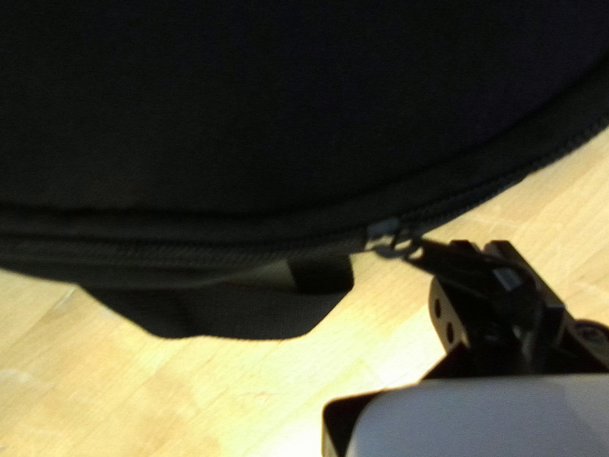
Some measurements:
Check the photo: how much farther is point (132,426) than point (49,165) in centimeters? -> The range offset of point (132,426) beyond point (49,165) is 11.2 cm.
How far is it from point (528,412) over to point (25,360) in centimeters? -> Point (528,412) and point (25,360) are 23.3 cm apart.
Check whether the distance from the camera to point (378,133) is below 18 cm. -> Yes
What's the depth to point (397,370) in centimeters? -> The camera is separated from point (397,370) by 21.2 cm.
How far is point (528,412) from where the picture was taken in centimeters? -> In camera coordinates, point (528,412) has a depth of 7.3 cm.
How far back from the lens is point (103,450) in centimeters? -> Point (103,450) is at a depth of 22.9 cm.
